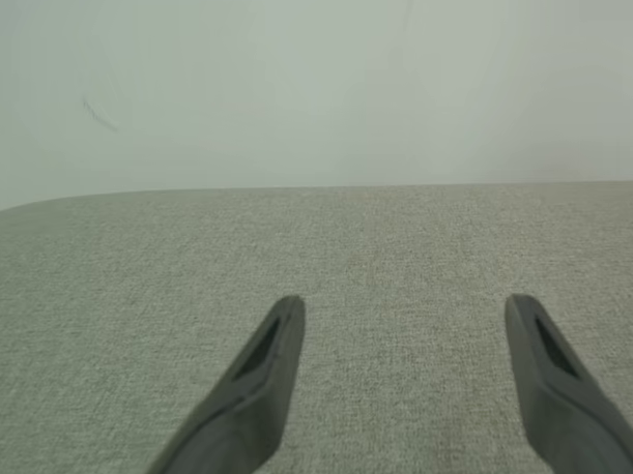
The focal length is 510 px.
In this image, the depth of the spot at pixel x=204, y=280 is roughly 24.9 cm.
In this image, the depth of the spot at pixel x=365, y=107 is roughly 48.6 cm.
The distance from the camera to the spot at pixel x=392, y=147 comes out to 49.9 cm.
Of the spot at pixel x=35, y=386 and the spot at pixel x=494, y=428, the more distant from the viewpoint is the spot at pixel x=35, y=386.
The spot at pixel x=546, y=21 sits 43.6 cm from the camera.
The spot at pixel x=204, y=280 and the spot at pixel x=392, y=147 sit about 30.1 cm from each other.
The spot at pixel x=34, y=438 lies at roughly 17.6 cm from the camera.
Between the spot at pixel x=546, y=21 and the spot at pixel x=365, y=107, the distance is 18.1 cm.
